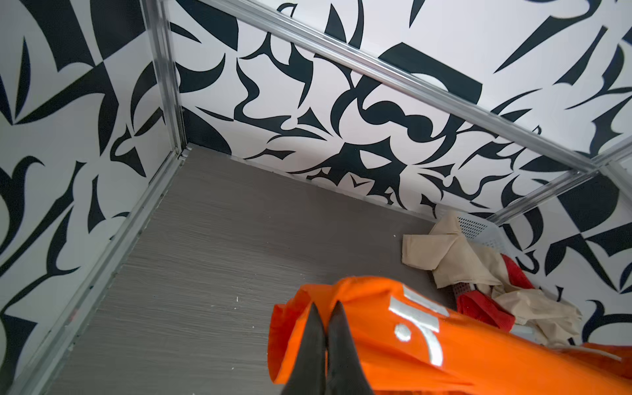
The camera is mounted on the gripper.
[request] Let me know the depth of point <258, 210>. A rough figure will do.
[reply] ~65 cm
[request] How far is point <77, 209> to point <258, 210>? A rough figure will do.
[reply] ~36 cm
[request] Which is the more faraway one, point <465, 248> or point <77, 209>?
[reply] Point <465, 248>
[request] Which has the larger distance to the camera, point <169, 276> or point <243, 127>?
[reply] Point <243, 127>
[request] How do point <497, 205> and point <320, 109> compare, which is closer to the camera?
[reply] Point <320, 109>
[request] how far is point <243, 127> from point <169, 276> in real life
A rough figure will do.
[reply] ~42 cm
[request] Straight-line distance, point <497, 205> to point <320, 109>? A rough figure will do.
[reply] ~77 cm
